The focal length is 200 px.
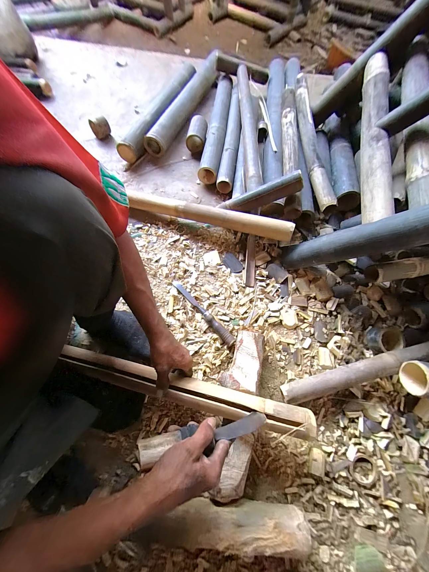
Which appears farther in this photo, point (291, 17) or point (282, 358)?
point (291, 17)

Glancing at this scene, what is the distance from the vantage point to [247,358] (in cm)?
47.8

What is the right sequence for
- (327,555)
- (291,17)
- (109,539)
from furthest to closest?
(291,17), (327,555), (109,539)

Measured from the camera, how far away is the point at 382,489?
423 millimetres

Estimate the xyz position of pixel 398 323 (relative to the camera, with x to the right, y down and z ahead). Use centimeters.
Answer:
(51.2, 10.4, 55.2)

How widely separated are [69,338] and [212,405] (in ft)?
1.38

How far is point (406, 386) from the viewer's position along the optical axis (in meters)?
0.36

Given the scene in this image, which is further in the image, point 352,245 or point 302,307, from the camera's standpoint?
point 302,307

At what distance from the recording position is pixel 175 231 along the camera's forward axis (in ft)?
2.19

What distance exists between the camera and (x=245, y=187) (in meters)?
0.64

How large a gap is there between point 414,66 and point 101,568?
134.3 centimetres

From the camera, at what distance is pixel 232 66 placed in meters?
0.89

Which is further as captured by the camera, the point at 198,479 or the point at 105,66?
the point at 105,66

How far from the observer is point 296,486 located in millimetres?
432

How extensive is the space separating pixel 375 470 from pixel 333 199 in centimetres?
67.6

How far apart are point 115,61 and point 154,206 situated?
1036mm

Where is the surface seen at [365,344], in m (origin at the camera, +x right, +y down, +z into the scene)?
(0.410, 0.158, 0.539)

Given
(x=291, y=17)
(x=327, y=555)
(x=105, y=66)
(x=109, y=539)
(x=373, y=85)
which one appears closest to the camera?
(x=109, y=539)

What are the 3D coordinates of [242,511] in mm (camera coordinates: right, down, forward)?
(53, 428, 378)

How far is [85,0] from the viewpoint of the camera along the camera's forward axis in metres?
1.59

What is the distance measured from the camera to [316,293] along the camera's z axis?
0.57 meters

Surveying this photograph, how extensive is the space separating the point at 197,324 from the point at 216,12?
2.53m

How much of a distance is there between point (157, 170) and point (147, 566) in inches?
43.00
